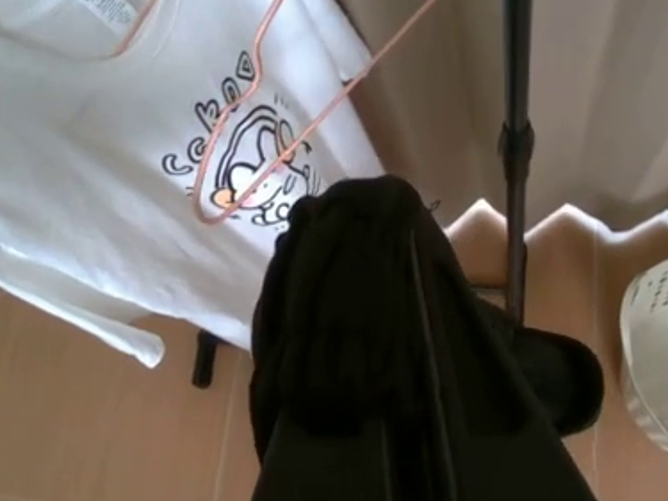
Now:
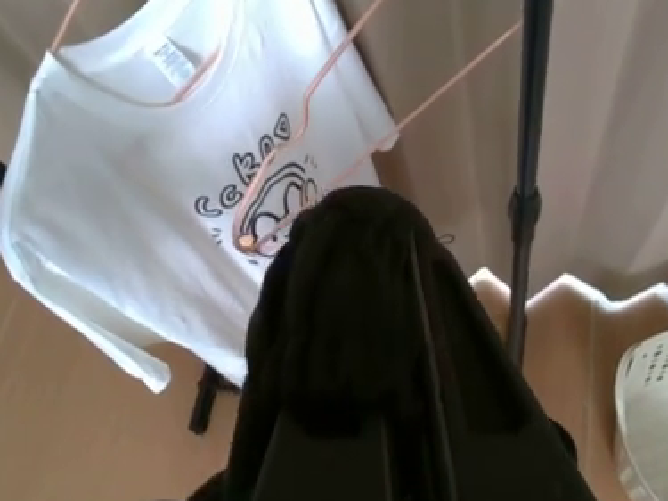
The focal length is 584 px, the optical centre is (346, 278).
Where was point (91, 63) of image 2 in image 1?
[14, 16]
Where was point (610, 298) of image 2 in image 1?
[613, 229]
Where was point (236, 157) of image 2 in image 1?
[198, 106]
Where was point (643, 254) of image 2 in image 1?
[648, 181]
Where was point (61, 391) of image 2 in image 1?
[62, 355]
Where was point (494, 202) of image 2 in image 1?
[487, 132]
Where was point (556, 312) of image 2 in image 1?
[557, 244]
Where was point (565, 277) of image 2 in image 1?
[566, 207]
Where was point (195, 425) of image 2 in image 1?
[198, 380]
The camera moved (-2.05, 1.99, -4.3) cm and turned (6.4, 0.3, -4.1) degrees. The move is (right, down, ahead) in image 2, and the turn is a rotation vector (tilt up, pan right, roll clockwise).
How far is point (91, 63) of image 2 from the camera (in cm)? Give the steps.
Same point in image 1: (14, 16)
Lens distortion: small
Corrected for the turn = (14, 16) rotated by (-6.4, -0.3, 4.1) degrees = (41, 68)
Shift in x = 41 - 91 = -50 px
Pixels from centre = 41 - 346 = -305 px
Depth = (focal length · move right - pixels from centre · move ahead) / shift = (584 · (-2.05) - (-305) · (-4.3)) / (-50) = (-1197.2 - 1311.5) / (-50) = -2508.7 / (-50) = 50.2 cm
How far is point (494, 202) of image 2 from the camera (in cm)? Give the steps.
Same point in image 1: (487, 132)
Lens distortion: small
Corrected for the turn = (487, 132) rotated by (-6.4, -0.3, 4.1) degrees = (489, 210)
Shift in y = 210 - 202 = 8 px, too small to triangulate
Depth by eye ≈ 110.1 cm
